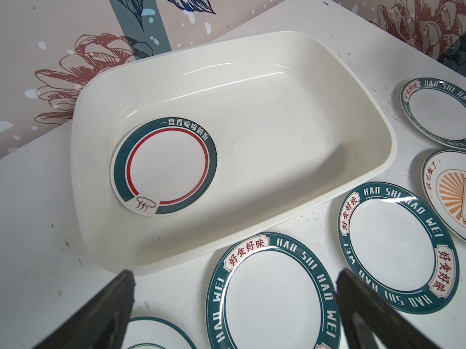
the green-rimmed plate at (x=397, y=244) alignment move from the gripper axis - right: 10.4 in / down: 6.9 in
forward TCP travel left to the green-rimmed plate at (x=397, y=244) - 6.9 in
